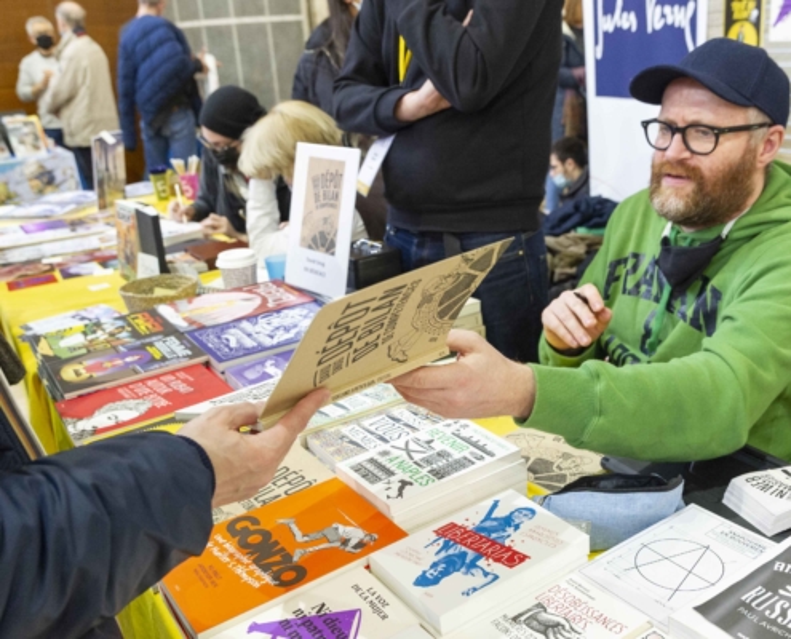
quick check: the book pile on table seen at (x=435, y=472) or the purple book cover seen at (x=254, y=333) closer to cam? I'd say the book pile on table.
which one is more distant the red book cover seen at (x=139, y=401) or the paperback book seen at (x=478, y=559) The farther one is the red book cover.
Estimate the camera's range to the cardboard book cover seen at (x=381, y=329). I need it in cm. Roughly 106.9cm from the viewpoint.
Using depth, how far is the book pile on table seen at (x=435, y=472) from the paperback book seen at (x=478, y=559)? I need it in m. 0.141m or so.
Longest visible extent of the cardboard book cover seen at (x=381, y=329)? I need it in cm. Somewhere around 27.4cm.
